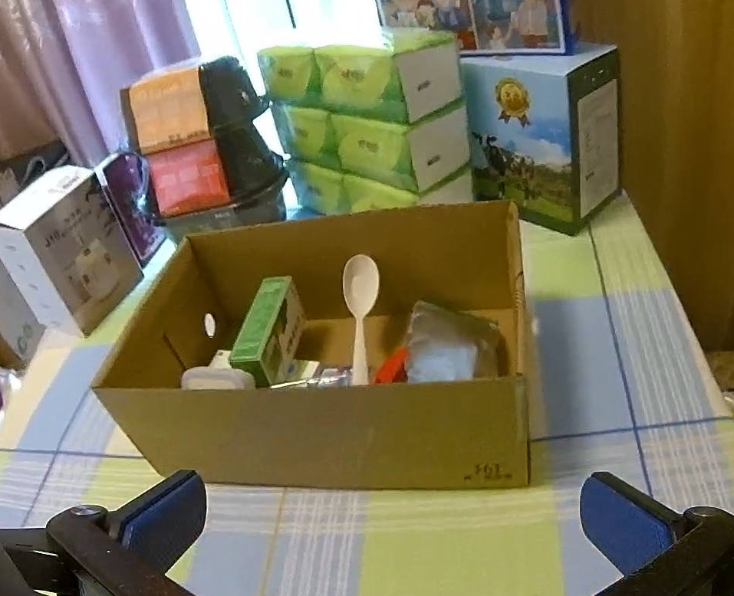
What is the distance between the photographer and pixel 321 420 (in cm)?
39.1

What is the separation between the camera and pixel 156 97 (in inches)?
25.53

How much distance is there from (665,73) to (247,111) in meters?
0.56

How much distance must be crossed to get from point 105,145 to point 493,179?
142.8cm

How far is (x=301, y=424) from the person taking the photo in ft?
1.31

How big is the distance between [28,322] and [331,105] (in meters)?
1.12

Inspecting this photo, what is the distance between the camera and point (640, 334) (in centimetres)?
50.9

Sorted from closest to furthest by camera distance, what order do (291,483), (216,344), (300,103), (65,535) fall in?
(65,535), (291,483), (216,344), (300,103)

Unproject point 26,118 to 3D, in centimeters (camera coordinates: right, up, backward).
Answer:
(-115.6, 62.6, -164.0)

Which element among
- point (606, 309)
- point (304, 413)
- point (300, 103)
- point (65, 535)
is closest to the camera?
point (65, 535)

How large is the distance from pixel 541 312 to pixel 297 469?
0.950 feet

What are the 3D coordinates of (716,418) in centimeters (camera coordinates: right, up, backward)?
(29.6, -9.9, -41.6)

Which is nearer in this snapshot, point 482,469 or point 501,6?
point 482,469

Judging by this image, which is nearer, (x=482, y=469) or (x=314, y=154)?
(x=482, y=469)

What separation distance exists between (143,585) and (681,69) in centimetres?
83.5

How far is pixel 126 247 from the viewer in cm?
75.6

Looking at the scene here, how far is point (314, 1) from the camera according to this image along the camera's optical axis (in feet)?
5.36

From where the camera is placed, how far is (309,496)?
459mm

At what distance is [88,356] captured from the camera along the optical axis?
681 mm

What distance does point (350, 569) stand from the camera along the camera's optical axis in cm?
39.6

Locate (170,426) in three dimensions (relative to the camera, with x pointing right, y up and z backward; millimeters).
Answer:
(-158, -101, -435)

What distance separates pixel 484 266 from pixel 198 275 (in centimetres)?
29.8

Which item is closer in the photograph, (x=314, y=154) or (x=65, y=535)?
(x=65, y=535)
